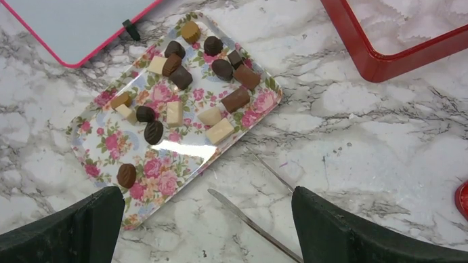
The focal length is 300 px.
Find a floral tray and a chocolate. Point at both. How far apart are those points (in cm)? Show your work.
Floral tray: pixel (110, 144), depth ≈ 46.1 cm
Chocolate: pixel (154, 130), depth ≈ 42.8 cm
Gap in the image plane ≈ 7.9 cm
Depth gap = 46.1 − 42.8 = 3.3 cm
Straight-line distance = √(gap in the image plane² + depth gap²) = √(7.9² + 3.3²) = 8.6 cm
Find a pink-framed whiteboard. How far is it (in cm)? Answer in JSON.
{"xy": [74, 20], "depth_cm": 45.9}
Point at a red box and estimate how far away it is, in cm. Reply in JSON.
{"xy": [378, 66], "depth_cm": 33.5}
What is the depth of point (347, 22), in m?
0.35
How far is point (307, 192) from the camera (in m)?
0.13
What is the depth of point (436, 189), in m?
0.33
